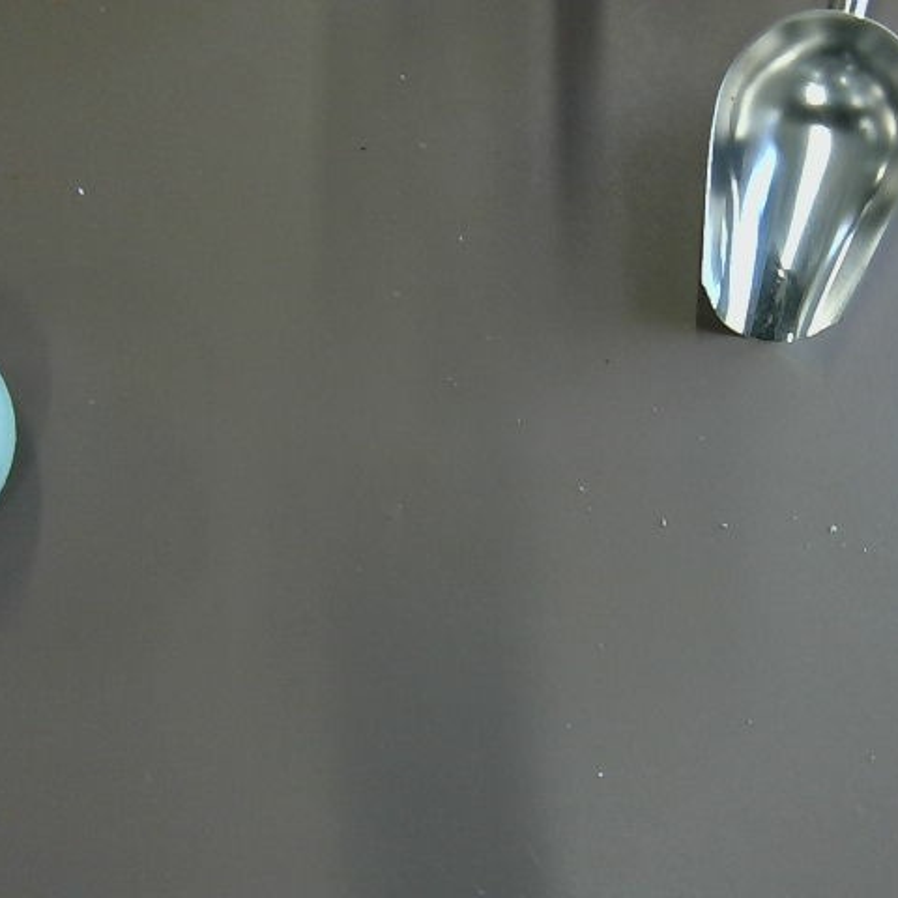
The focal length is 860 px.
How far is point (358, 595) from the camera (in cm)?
42.3
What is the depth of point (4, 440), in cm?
41.0
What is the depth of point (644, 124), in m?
0.446
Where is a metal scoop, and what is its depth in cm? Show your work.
Position in the image: (820, 107)
Endpoints: (713, 131), (895, 204)
Apparent span = √((895 − 713)² + (204 − 131)²) = 196 px
Real span ≈ 9.2 cm
Depth = focal length × real span ÷ apparent span = 860 × 9.2 ÷ 196 = 40.4 cm
